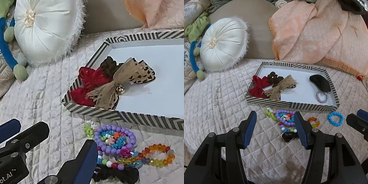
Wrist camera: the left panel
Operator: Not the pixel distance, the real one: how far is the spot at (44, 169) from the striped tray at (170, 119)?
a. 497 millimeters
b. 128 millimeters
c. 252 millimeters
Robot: c
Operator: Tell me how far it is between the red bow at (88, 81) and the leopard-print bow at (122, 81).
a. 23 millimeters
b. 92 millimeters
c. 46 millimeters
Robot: b
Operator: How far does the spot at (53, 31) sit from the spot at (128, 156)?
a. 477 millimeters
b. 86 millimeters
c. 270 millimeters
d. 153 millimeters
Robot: a
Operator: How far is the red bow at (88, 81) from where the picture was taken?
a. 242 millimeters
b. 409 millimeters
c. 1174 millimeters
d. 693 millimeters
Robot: b
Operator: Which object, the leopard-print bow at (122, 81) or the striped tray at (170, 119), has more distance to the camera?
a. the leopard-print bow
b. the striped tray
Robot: a
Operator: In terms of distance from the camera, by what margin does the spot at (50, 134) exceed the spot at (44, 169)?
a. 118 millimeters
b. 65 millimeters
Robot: b
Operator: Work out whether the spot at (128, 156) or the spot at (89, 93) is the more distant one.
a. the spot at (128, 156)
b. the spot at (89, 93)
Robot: b
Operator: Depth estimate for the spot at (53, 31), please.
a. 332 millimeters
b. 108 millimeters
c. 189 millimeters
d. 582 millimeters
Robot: d
